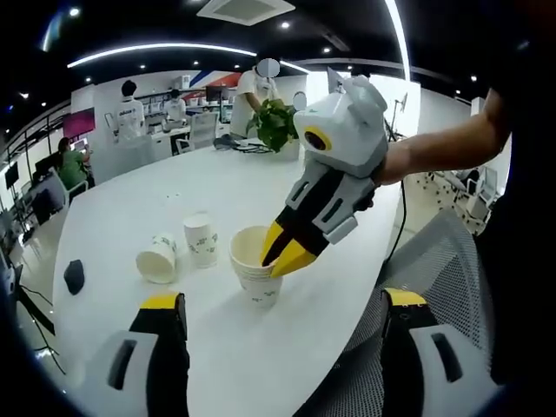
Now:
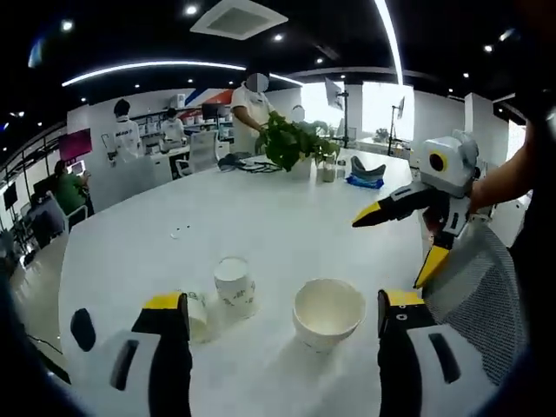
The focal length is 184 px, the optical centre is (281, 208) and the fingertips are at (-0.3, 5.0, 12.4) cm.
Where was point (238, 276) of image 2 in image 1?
[201, 224]
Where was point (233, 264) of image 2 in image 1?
[201, 216]
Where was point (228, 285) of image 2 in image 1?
[192, 232]
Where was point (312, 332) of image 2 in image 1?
[241, 266]
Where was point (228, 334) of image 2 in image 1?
[190, 278]
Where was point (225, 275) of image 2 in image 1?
[192, 224]
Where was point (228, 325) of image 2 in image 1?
[192, 271]
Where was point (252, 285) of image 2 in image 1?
[214, 236]
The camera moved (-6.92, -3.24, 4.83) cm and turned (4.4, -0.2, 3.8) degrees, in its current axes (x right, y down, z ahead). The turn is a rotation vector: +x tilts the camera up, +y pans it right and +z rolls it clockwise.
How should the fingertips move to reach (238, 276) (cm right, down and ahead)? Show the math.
Same point in image 1: (201, 224)
Lens distortion: too large to triangulate
Depth by eye: about 22.5 cm
Right of the camera: about -5.7 cm
Down from the camera: about 9.0 cm
From the fingertips = (right, down, depth) - fingertips = (-5.7, 9.0, 22.5) - (-0.3, 5.0, 12.4) = (-5.4, 4.0, 10.1) cm
Between the fingers? no
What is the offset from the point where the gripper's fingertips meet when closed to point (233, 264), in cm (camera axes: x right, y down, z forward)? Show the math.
Same point in image 1: (201, 216)
Lens distortion: too large to triangulate
Depth by eye: about 24.8 cm
Right of the camera: about -6.9 cm
Down from the camera: about 8.0 cm
From the fingertips = (right, down, depth) - fingertips = (-6.9, 8.0, 24.8) - (-0.3, 5.0, 12.4) = (-6.6, 3.0, 12.4) cm
Between the fingers? no
